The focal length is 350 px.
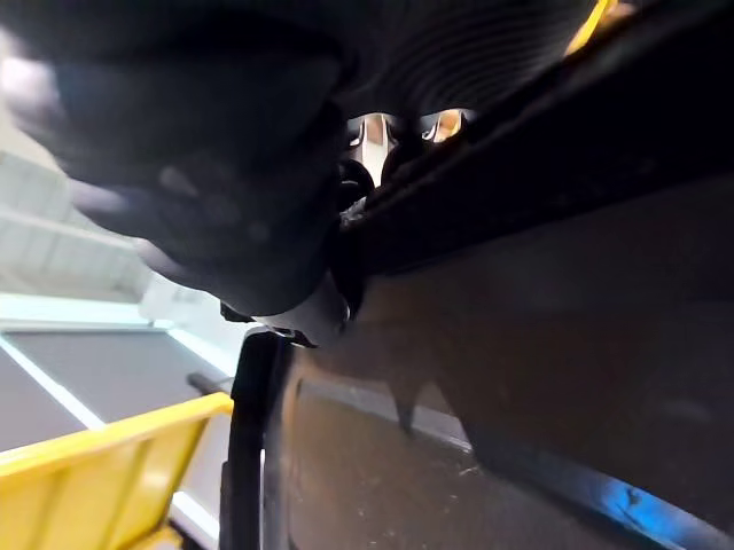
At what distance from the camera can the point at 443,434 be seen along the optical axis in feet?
0.297

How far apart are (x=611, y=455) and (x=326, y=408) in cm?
8.3

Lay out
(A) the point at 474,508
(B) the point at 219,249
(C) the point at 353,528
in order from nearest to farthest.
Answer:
(B) the point at 219,249 < (A) the point at 474,508 < (C) the point at 353,528

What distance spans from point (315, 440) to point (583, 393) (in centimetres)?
9.2

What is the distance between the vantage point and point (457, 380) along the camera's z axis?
0.285 ft

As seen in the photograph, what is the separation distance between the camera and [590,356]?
0.221 ft

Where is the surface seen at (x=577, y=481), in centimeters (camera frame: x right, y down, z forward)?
(4.3, 3.9, 6.9)

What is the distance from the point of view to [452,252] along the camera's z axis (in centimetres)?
8.4

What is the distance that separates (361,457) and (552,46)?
117mm

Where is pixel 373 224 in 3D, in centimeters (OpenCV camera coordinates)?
(0.3, -1.5, 8.3)

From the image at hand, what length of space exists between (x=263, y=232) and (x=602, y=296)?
2.45 inches

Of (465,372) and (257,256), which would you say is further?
(465,372)

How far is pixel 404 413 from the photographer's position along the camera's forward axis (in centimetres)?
9.9

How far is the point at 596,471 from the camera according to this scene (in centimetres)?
6.7

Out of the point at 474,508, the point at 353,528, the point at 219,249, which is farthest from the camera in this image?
the point at 353,528

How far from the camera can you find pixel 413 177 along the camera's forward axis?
0.073 meters

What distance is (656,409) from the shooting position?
6.0 centimetres

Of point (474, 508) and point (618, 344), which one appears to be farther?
point (474, 508)

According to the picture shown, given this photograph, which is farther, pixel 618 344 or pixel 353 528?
pixel 353 528

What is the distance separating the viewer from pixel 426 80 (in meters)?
0.068

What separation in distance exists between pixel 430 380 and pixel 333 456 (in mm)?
54

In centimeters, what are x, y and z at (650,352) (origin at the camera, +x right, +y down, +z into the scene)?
(5.1, 1.1, 6.1)

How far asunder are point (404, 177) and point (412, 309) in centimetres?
3.6
